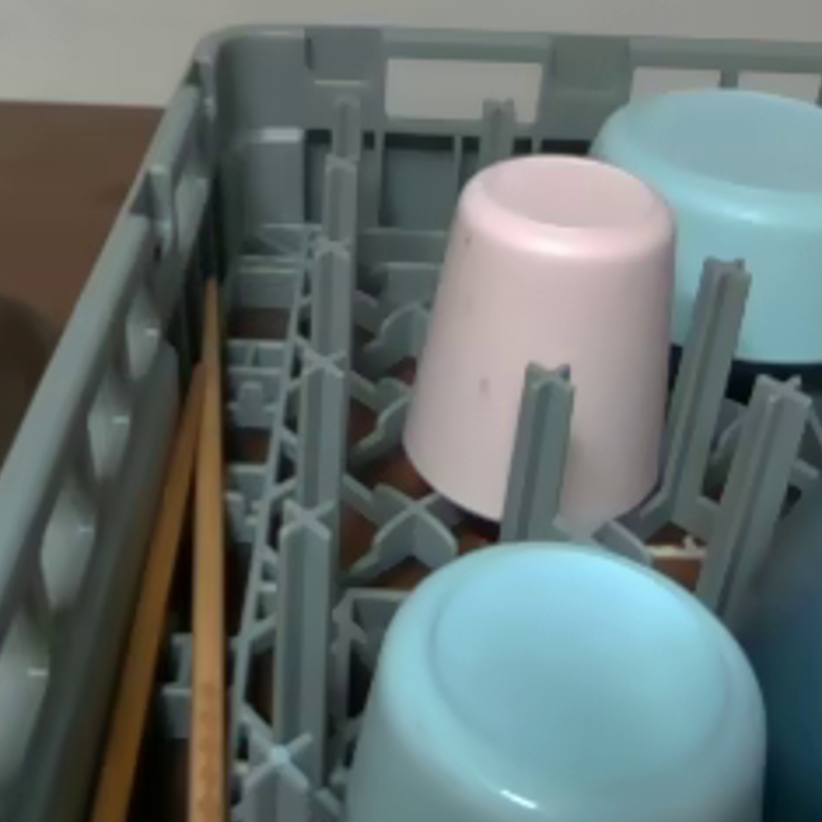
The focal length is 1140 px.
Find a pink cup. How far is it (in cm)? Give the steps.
Position in the image: (557, 278)
Endpoints: (431, 327), (664, 351)
Apparent size = √((664 - 431)² + (351 - 327)²) = 234 px
Actual size ≈ 6.2 cm
Depth = focal length × actual size / apparent size = 1140 × 6.2 / 234 = 30.2 cm
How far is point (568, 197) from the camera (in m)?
0.297
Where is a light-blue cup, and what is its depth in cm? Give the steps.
Position in the image: (557, 767)
Endpoints: (365, 724), (760, 724)
Apparent size = 760 - 365 = 395 px
Actual size ≈ 5.6 cm
Depth = focal length × actual size / apparent size = 1140 × 5.6 / 395 = 16.2 cm
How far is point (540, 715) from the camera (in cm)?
16.1
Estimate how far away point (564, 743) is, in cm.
15.7
